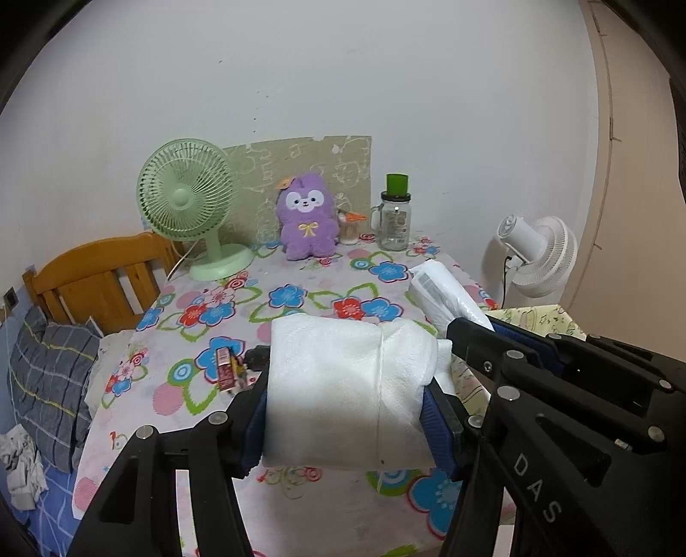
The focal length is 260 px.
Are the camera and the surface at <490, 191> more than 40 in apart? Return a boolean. False
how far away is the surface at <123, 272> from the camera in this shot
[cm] Approximately 63.6 cm.
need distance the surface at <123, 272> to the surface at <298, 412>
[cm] Approximately 90.7 cm.
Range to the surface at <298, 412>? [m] Approximately 0.088 m.
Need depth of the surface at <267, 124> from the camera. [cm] Approximately 53.4 cm.
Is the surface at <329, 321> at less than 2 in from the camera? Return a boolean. False
